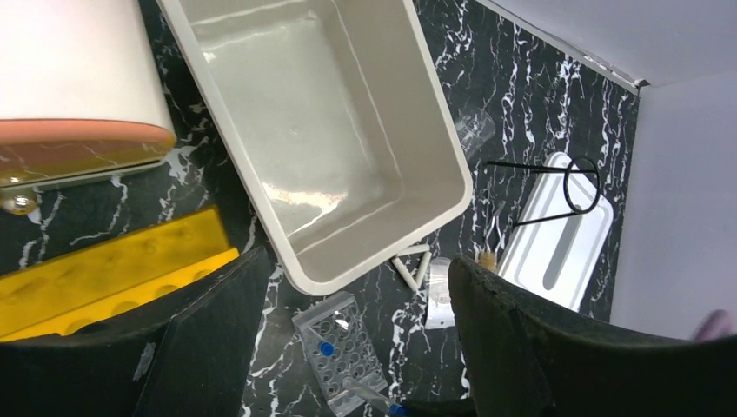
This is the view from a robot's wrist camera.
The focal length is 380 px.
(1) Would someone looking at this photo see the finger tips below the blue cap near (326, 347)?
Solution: no
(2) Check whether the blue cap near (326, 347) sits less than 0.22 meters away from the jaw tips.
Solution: no
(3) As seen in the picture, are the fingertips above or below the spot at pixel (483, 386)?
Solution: above
